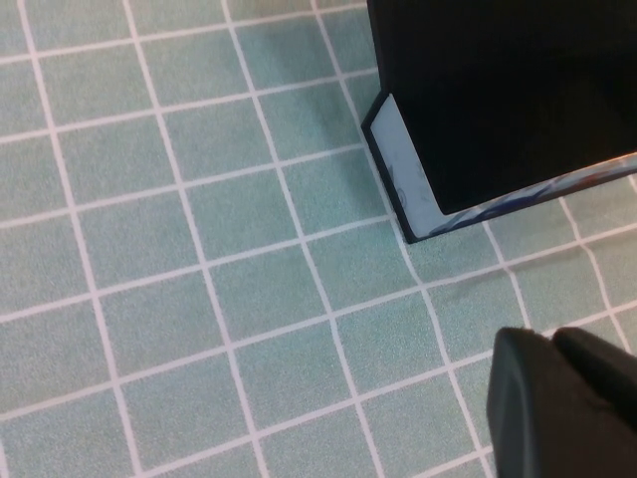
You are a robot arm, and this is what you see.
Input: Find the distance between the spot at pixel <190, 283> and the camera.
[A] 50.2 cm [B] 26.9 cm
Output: B
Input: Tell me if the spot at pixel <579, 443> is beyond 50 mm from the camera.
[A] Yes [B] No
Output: A
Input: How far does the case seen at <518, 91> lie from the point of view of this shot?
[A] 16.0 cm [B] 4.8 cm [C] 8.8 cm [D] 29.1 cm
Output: D
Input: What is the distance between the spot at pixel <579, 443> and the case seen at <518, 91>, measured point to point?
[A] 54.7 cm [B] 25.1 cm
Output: B
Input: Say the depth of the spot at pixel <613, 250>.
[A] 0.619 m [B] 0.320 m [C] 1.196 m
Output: B
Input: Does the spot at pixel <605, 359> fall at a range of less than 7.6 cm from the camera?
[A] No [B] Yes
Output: A
